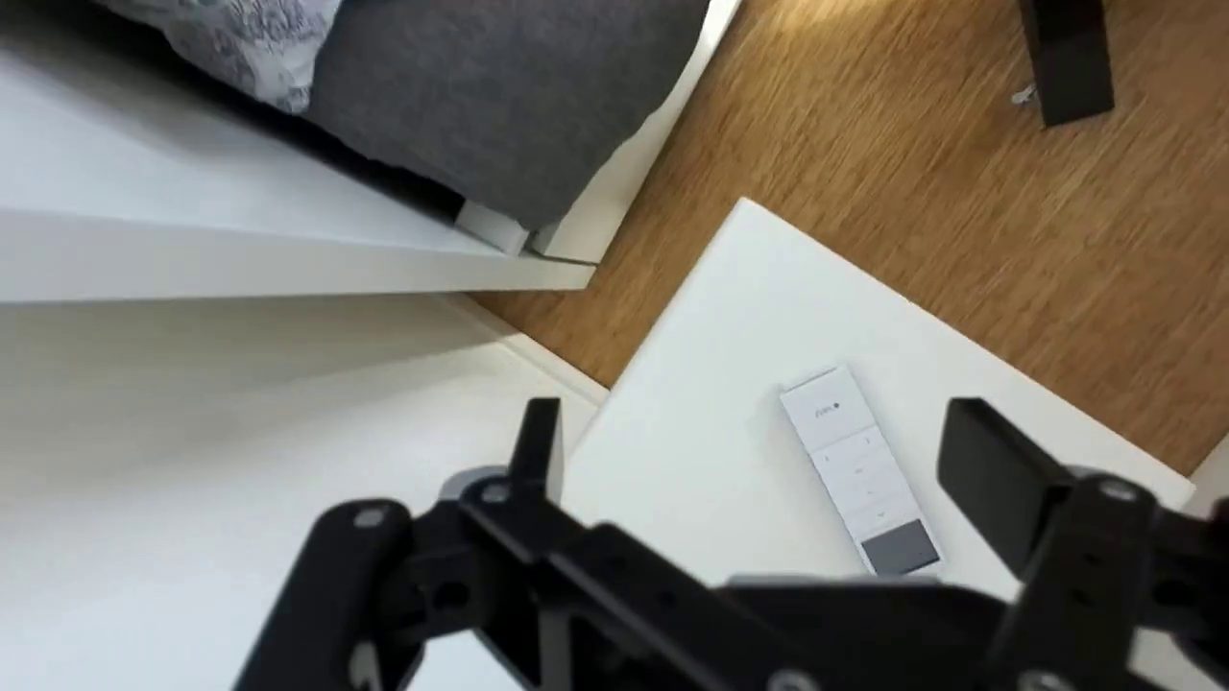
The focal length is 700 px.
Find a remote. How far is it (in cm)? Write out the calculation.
Position in the image: (857, 461)
Edges: (827, 492), (895, 458)
Span in pixels = sqrt((895 - 827)^2 + (492 - 458)^2) = 76 px
Actual span: about 4.2 cm
Depth = focal length * actual span / span in pixels = 700 * 4.2 / 76 = 38.7 cm
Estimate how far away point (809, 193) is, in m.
1.009
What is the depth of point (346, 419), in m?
0.587
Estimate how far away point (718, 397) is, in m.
0.425
